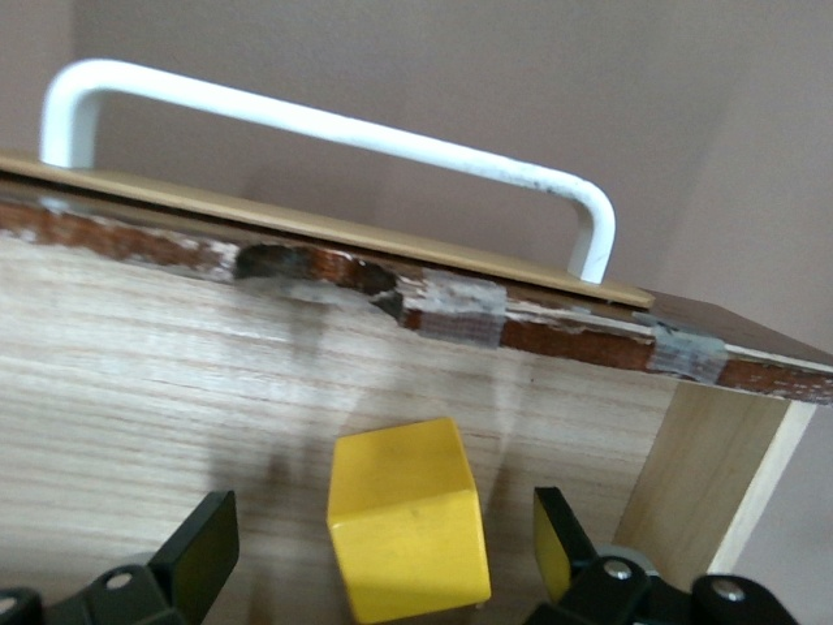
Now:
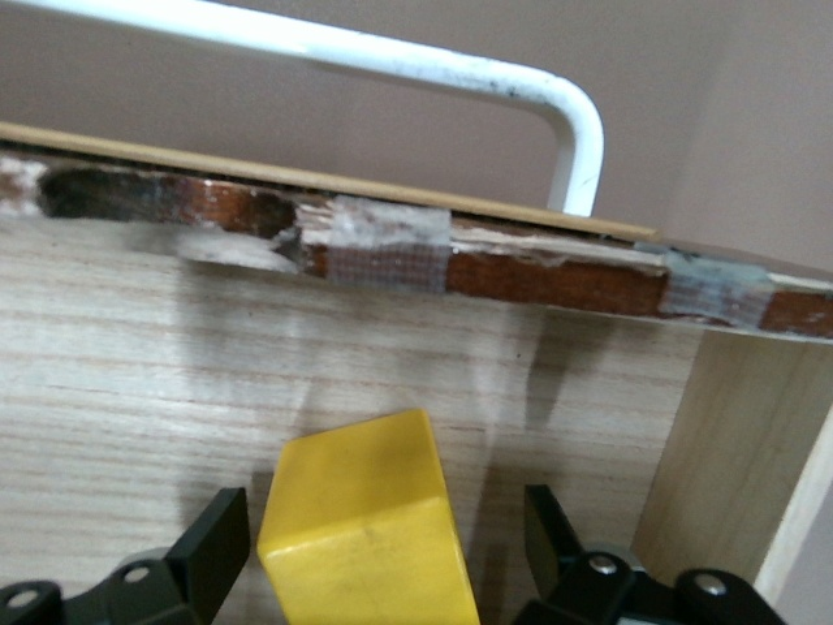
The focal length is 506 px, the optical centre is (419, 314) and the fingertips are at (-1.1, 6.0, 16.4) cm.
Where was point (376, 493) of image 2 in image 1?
[419, 484]
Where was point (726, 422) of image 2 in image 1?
[695, 445]
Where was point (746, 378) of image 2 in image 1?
[713, 411]
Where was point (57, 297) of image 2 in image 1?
[169, 310]
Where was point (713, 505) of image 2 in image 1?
[680, 511]
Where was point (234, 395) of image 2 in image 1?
[300, 397]
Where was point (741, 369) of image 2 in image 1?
[710, 404]
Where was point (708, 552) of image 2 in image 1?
[673, 548]
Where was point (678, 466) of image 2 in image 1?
[655, 478]
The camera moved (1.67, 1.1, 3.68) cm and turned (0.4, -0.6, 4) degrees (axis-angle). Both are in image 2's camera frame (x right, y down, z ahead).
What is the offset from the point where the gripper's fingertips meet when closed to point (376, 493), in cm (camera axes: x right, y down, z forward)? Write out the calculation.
In image 1: (419, 484)
Lens distortion: small
With the camera's turn undone = (419, 484) rotated by (-0.4, 0.6, -4) degrees = (436, 487)
Disparity in x = 436 - 376 = 60 px
Pixels from centre = 436 - 419 = 17 px
Depth = (focal length * move right - pixels from centre * move ahead) / disparity = (506 * 1.67 - 17 * 3.68) / 60 = (845.02 - 62.56) / 60 = 782.46 / 60 = 13.0 cm
Right of the camera = (x - centre x) * depth / focal length = (376 - 419) * 13.0 / 506 = -1.1 cm
Down from the camera = (y - centre y) * depth / focal length = (493 - 314) * 13.0 / 506 = 4.6 cm
From the fingertips = (right, down, depth) - fingertips = (-1.1, 4.6, 13.0) - (-1.1, 6.0, 16.4) = (0.0, -1.4, -3.4) cm
Is that point where the fingertips would close? maybe
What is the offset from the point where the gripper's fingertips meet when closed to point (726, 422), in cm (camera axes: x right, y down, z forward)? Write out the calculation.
In image 1: (695, 445)
Lens distortion: small, but there's too little parallax to triangulate reliably
Estimated depth ~ 15.5 cm
Right of the camera = (x - centre x) * depth / focal length = (726 - 419) * 15.5 / 506 = 9.4 cm
Down from the camera = (y - centre y) * depth / focal length = (422 - 314) * 15.5 / 506 = 3.3 cm
From the fingertips = (right, down, depth) - fingertips = (9.4, 3.3, 15.5) - (-1.1, 6.0, 16.4) = (10.5, -2.7, -0.9) cm
Is that point where the fingertips would close? no
